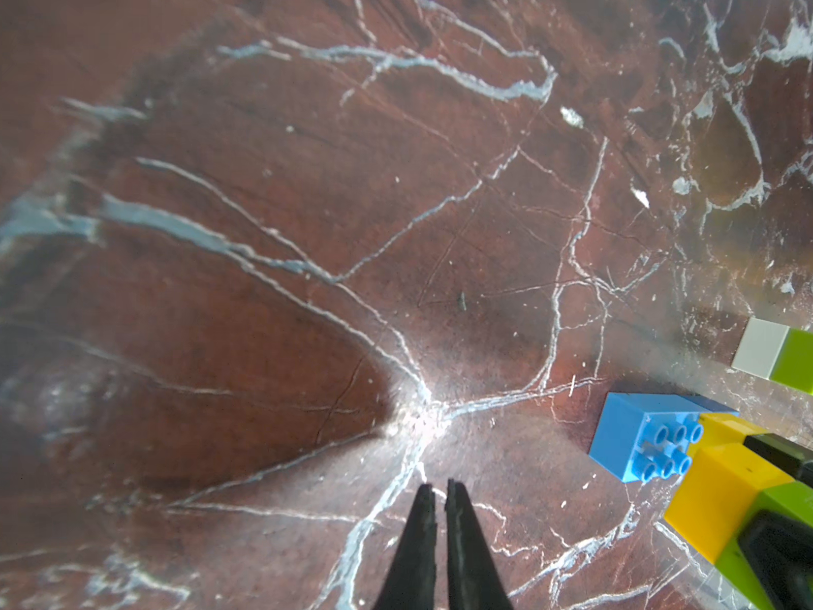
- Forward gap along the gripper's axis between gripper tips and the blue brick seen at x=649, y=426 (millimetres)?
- 47 millimetres.
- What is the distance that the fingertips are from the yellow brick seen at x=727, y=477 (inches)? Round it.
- 5 inches.
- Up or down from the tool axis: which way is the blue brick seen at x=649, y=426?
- Down.
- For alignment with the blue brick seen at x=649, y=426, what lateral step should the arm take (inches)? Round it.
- 4 inches right.
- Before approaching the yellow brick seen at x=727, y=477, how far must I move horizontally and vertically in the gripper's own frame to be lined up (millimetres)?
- 113 millimetres right, then 29 millimetres down.
